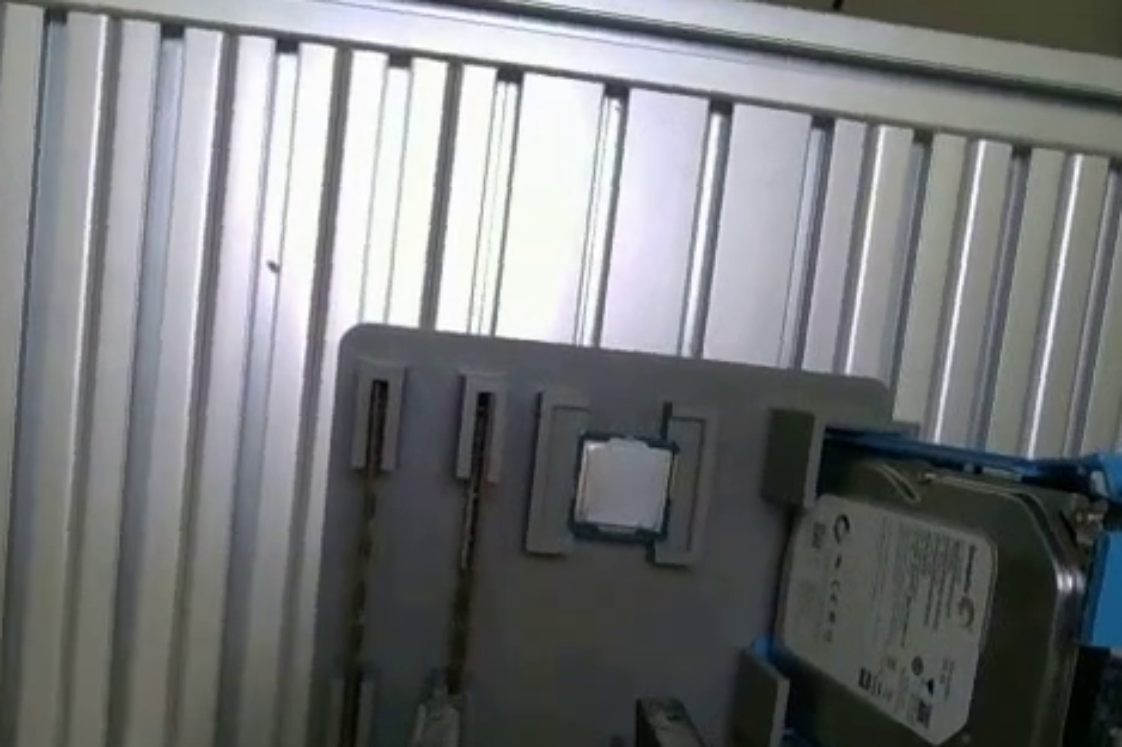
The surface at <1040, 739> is 15 centimeters above the table.
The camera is 35 centimeters above the table.
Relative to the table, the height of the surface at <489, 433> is 3 centimeters.
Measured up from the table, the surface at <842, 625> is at 6 centimeters.
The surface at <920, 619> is 10 centimeters above the table.
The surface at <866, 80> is 0 centimeters above the table.
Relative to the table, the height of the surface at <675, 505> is 2 centimeters.
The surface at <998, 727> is 14 centimeters above the table.
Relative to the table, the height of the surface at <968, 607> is 12 centimeters.
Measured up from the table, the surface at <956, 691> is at 12 centimeters.
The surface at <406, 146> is 0 centimeters above the table.
